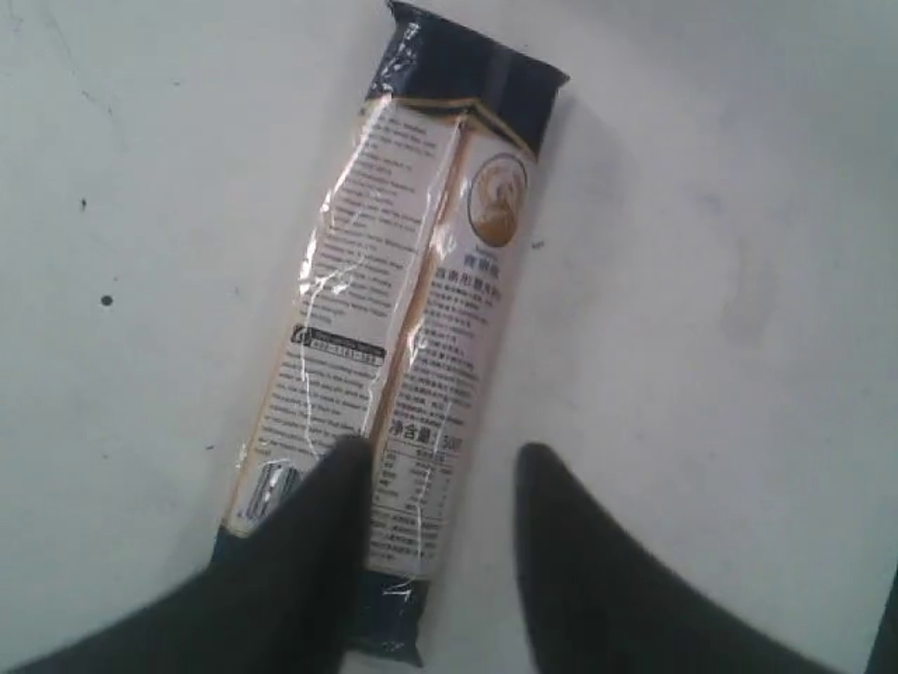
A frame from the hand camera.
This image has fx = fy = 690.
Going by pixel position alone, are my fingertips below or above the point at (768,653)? above
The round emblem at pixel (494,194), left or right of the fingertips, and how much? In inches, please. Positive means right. 1.0
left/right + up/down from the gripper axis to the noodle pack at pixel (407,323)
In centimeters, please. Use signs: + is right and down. (-1.5, 3.8)
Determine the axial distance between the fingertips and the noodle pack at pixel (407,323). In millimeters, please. 174
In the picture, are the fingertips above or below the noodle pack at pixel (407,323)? below
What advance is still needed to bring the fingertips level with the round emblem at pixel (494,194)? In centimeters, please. 21.4
